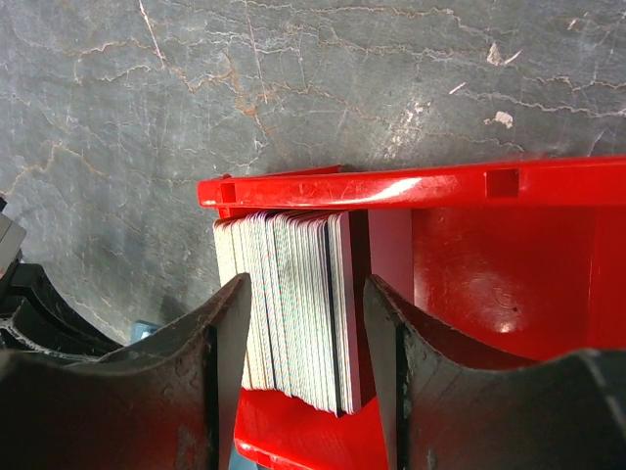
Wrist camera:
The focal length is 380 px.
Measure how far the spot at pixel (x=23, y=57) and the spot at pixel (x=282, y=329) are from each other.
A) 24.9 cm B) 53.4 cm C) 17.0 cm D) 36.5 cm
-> D) 36.5 cm
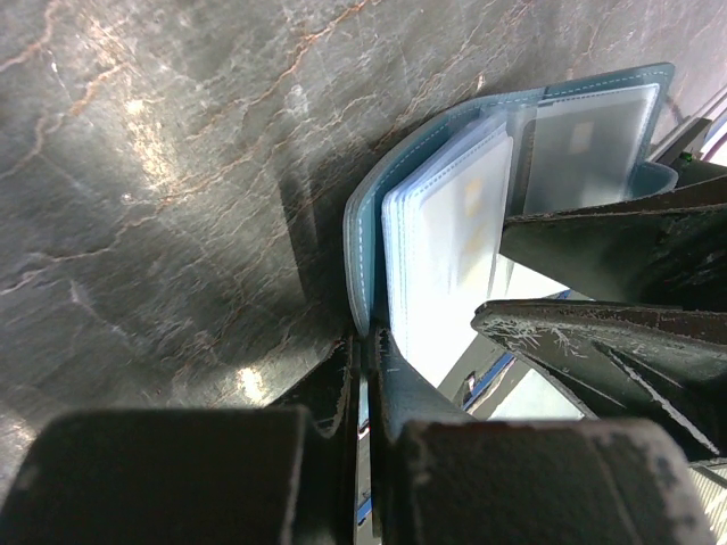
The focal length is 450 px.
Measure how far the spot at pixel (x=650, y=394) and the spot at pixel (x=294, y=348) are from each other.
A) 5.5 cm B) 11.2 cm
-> B) 11.2 cm
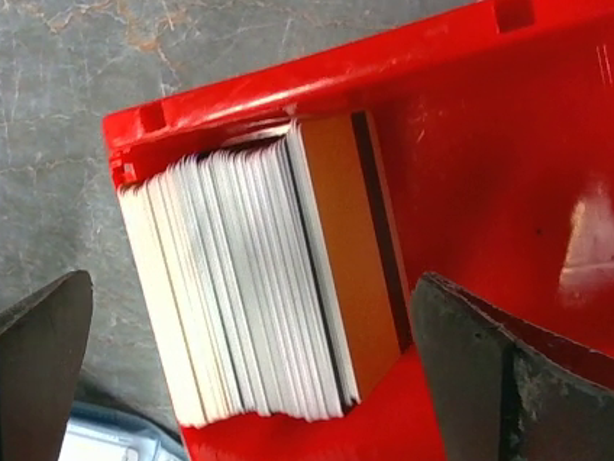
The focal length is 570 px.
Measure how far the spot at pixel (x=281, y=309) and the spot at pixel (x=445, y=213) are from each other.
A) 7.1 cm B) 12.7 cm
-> A) 7.1 cm
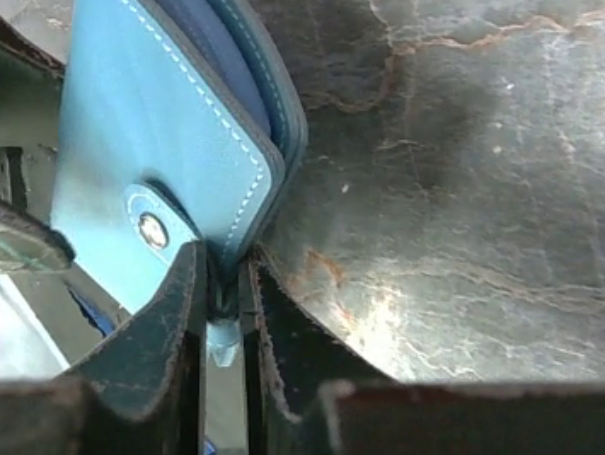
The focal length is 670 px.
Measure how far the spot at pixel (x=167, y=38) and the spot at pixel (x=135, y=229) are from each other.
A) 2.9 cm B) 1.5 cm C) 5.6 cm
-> C) 5.6 cm
